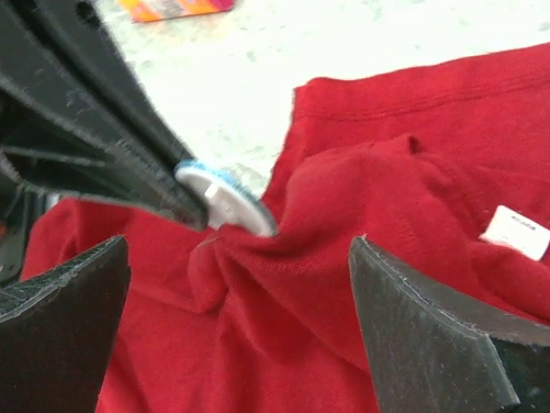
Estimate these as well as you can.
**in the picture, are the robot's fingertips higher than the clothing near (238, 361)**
Yes.

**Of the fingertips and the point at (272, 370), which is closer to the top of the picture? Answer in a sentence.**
The fingertips are closer to the top edge than the point at (272, 370).

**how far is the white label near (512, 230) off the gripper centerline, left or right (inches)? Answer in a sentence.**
To be in line with the white label near (512, 230), the fingertips should slide 5.5 inches to the right.

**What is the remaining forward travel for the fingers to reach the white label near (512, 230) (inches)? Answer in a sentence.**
The axial distance from the jaws to the white label near (512, 230) is 1.9 inches.

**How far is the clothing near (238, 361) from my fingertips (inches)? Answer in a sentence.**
From the end effector fingertips to the clothing near (238, 361) it is 5.8 inches.

